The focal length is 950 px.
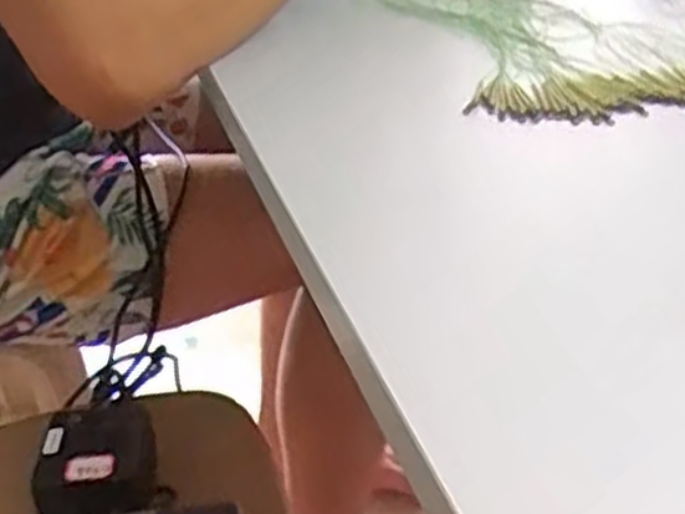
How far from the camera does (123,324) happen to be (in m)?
0.928

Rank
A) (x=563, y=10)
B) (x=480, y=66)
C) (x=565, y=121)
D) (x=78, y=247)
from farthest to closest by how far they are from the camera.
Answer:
1. (x=78, y=247)
2. (x=563, y=10)
3. (x=480, y=66)
4. (x=565, y=121)

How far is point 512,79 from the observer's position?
59.6cm

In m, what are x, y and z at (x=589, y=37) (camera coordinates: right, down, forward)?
(0.169, -0.149, 0.648)

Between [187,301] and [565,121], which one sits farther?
[187,301]

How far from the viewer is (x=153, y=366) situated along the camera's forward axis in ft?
2.914

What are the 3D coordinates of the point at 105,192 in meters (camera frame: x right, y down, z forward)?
(-0.220, -0.060, 0.882)

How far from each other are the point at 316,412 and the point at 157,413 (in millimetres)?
251

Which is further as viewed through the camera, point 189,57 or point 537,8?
point 537,8

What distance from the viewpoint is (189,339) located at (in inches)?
57.49

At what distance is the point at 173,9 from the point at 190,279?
376 mm

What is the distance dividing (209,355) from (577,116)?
1.031 metres

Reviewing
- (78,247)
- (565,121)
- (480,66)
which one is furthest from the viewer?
(78,247)

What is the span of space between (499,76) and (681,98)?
10.9cm

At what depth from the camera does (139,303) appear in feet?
2.978

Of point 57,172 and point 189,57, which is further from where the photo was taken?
point 57,172

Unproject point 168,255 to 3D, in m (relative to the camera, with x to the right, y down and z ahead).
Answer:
(-0.165, -0.001, 0.903)

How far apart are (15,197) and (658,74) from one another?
551 millimetres

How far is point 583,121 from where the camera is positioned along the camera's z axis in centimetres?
54.8

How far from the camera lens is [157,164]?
0.922 meters

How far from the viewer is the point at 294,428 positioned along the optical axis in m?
1.022

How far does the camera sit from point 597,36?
25.52 inches

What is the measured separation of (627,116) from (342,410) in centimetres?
54.6
